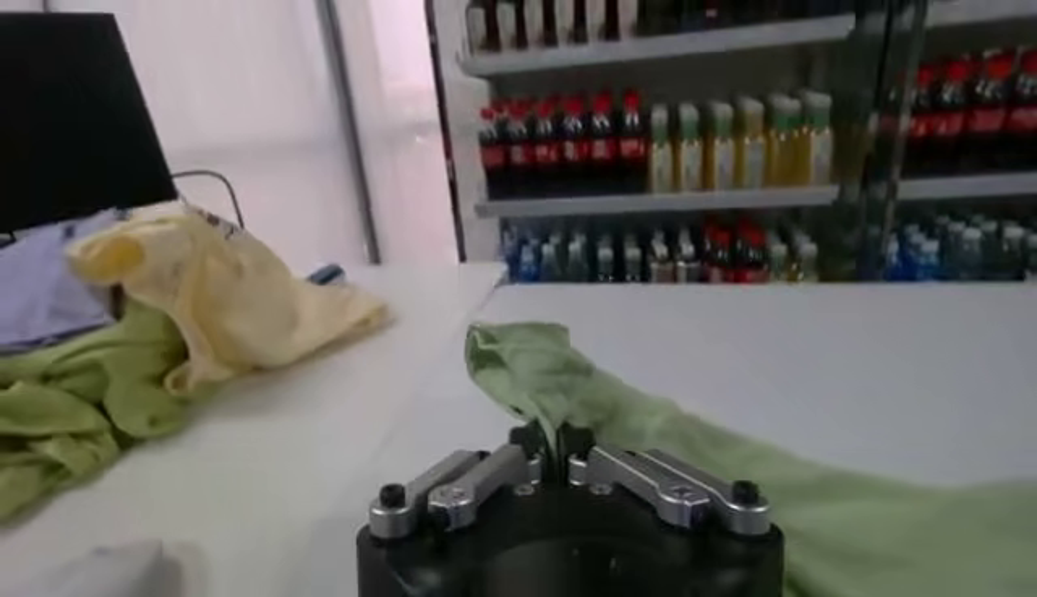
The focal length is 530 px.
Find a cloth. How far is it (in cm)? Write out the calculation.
Location: (188, 263)
Edges: (209, 216), (251, 368)
Span in the image = √((251 − 209)² + (368 − 216)²) = 158 px
True span ≈ 15.4 cm
Distance = focal length × true span / span in the image = 530 × 15.4 / 158 = 51.7 cm
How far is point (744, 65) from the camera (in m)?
1.409
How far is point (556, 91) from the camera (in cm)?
152.1
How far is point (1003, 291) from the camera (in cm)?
51.2
